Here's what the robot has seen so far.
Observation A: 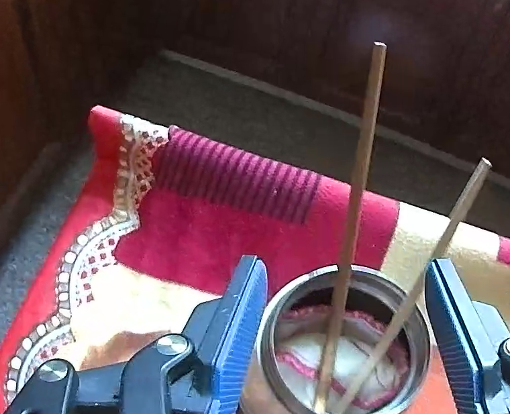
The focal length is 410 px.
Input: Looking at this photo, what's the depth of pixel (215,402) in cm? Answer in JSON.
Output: {"value_cm": 8}
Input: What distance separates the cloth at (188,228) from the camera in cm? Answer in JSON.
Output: {"value_cm": 34}
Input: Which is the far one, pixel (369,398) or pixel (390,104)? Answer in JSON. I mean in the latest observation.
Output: {"value": "pixel (390,104)"}
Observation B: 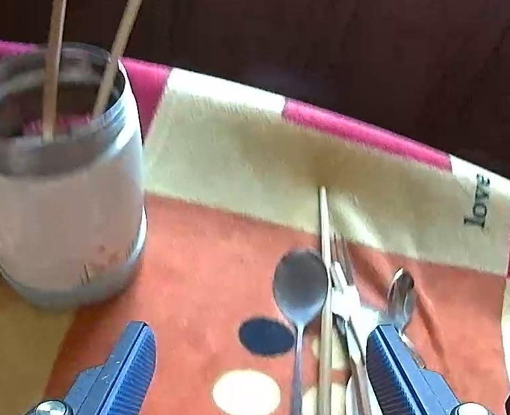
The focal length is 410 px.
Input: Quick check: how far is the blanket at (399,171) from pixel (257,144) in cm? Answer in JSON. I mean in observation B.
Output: {"value_cm": 12}
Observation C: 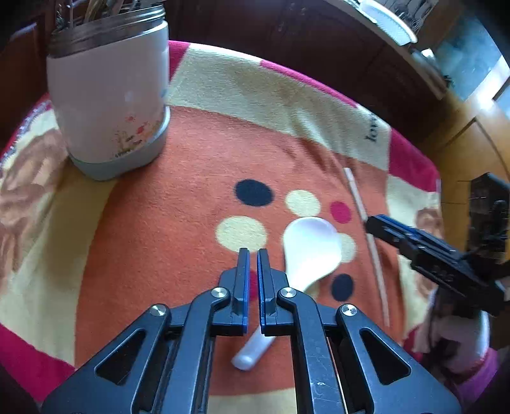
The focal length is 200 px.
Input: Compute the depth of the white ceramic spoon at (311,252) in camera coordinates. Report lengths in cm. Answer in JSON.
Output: {"value_cm": 16}
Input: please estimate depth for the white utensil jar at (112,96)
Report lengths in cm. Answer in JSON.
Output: {"value_cm": 8}
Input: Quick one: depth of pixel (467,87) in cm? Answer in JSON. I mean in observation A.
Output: {"value_cm": 87}
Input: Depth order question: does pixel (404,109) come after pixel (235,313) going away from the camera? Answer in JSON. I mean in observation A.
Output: {"value": true}
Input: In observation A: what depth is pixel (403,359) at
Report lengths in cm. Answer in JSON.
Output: {"value_cm": 19}
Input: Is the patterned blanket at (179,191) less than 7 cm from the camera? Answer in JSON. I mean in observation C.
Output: {"value": false}
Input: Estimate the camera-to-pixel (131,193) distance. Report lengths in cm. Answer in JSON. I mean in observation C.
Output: {"value_cm": 14}
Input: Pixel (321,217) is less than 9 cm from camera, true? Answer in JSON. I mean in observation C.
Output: {"value": false}
